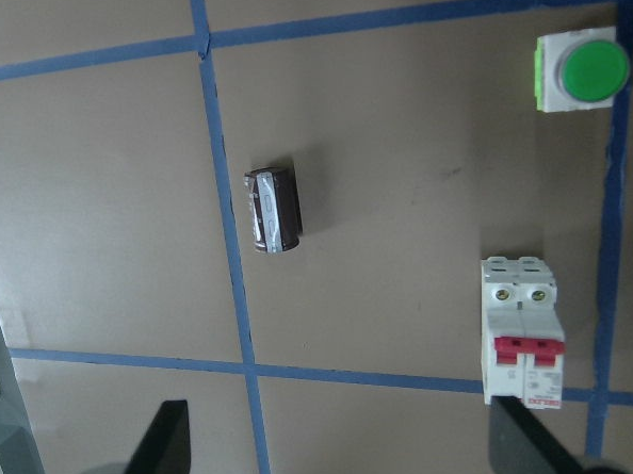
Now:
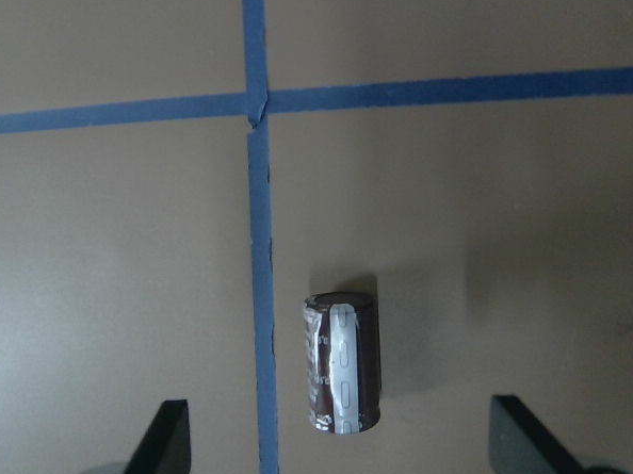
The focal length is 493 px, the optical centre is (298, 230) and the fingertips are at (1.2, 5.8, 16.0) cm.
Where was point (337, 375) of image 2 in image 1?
[266, 217]
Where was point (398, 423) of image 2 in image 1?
[314, 249]
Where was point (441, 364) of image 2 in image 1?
[338, 209]
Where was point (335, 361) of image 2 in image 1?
[263, 208]
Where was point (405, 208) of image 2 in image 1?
[306, 108]
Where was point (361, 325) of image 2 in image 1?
[278, 184]
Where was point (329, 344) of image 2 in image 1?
[259, 198]
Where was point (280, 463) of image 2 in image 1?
[245, 285]
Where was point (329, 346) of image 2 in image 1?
[259, 199]
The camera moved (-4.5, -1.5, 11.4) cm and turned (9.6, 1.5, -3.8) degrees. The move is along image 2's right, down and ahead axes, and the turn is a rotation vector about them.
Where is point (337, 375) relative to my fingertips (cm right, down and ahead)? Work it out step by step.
In image 1: (266, 217)
Lens distortion: small
With the camera's turn undone = (266, 217) rotated by (-9.6, -1.5, 3.8) degrees = (251, 298)
Disparity in x = 251 − 337 = -86 px
Pixels from centre = 251 − 298 = -47 px
Depth = (focal length × move right − pixels from centre × move ahead) ÷ disparity = (493 × (-4.5) − (-47) × 11.4) ÷ (-86) = (-2218.5 − (-535.8)) ÷ (-86) = -1682.7 ÷ (-86) = 19.6 cm
Right of the camera = (x − centre x) × depth ÷ focal length = (337 − 298) × 19.6 ÷ 493 = 1.6 cm
Down from the camera = (y − centre y) × depth ÷ focal length = (375 − 230) × 19.6 ÷ 493 = 5.8 cm
Offset = (right, down, depth) − fingertips = (1.6, 5.8, 19.6) − (1.2, 5.8, 16.0) = (0.4, 0.0, 3.6) cm
Between the fingers? no
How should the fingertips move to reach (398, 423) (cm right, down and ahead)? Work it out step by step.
In image 1: (314, 249)
Lens distortion: small
With the camera's turn undone = (314, 249) rotated by (-9.6, -1.5, 3.8) degrees = (297, 334)
Disparity in x = 297 − 398 = -101 px
Pixels from centre = 297 − 298 = -1 px
Depth = (focal length × move right − pixels from centre × move ahead) ÷ disparity = (493 × (-4.5) − (-1) × 11.4) ÷ (-101) = (-2218.5 − (-11.4)) ÷ (-101) = -2207.1 ÷ (-101) = 21.9 cm
Right of the camera = (x − centre x) × depth ÷ focal length = (398 − 298) × 21.9 ÷ 493 = 4.4 cm
Down from the camera = (y − centre y) × depth ÷ focal length = (423 − 230) × 21.9 ÷ 493 = 8.6 cm
Offset = (right, down, depth) − fingertips = (4.4, 8.6, 21.9) − (1.2, 5.8, 16.0) = (3.2, 2.8, 5.9) cm
Between the fingers? no
